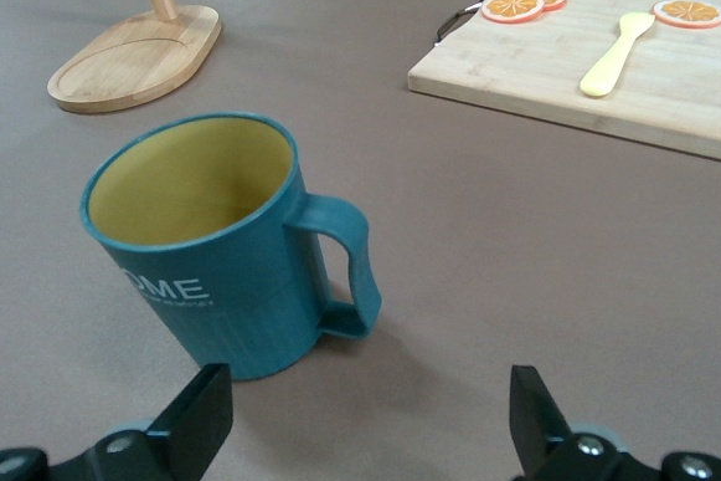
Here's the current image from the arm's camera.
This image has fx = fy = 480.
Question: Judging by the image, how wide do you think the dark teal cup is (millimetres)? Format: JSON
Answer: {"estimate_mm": 77}

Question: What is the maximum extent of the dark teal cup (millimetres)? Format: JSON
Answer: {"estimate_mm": 119}

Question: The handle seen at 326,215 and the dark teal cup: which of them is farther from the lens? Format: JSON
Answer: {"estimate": "dark teal cup"}

